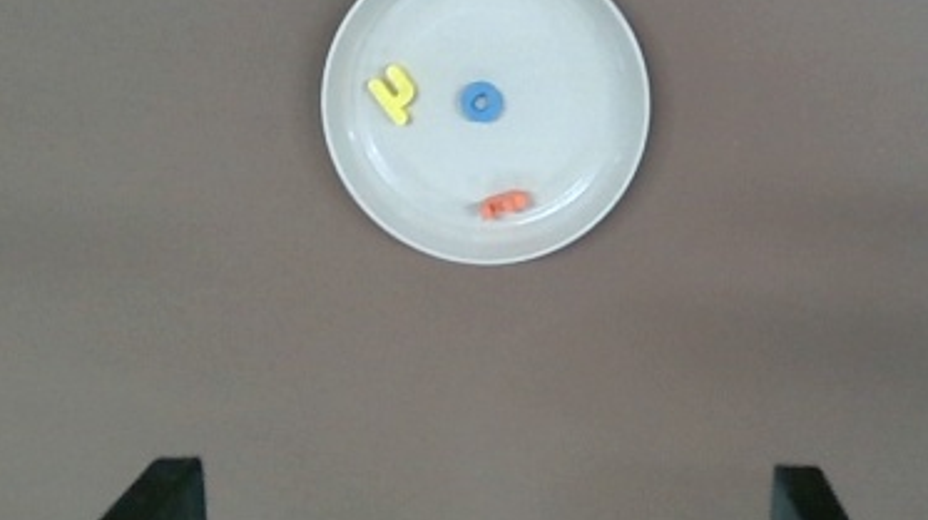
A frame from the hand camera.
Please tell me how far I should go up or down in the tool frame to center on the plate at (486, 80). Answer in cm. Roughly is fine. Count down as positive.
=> -4
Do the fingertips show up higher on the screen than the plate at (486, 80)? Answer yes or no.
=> No
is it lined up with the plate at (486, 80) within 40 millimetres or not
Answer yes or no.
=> No
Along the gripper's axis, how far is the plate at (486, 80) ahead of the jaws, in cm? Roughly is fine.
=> 44
